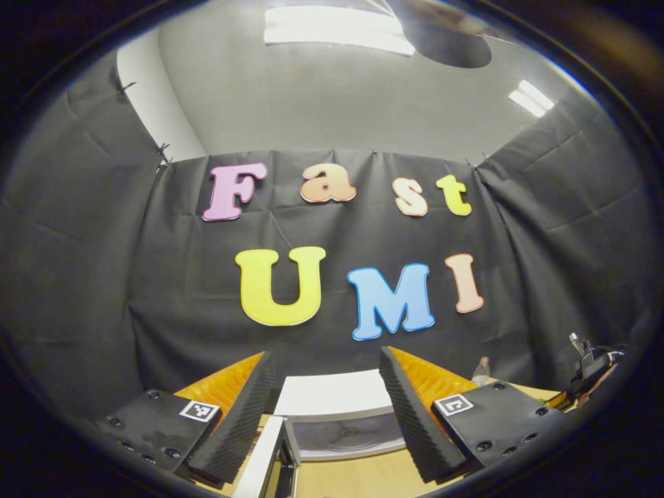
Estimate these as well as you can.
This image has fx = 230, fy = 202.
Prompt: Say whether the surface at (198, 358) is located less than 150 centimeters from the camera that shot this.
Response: yes

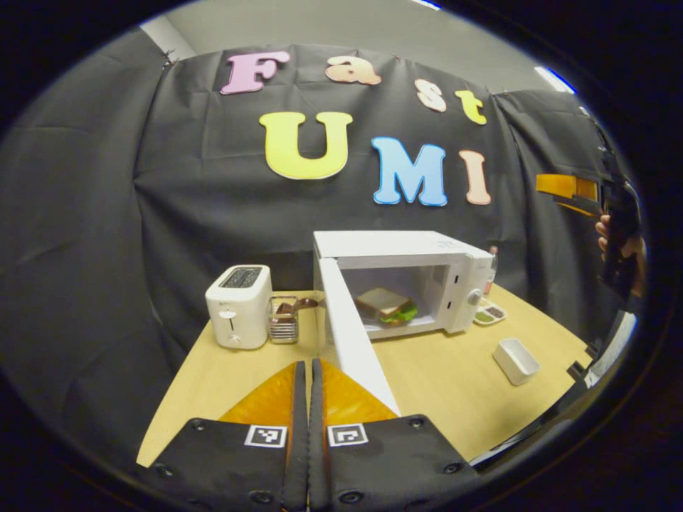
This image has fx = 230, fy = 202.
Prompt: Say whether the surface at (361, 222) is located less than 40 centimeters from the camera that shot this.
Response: no

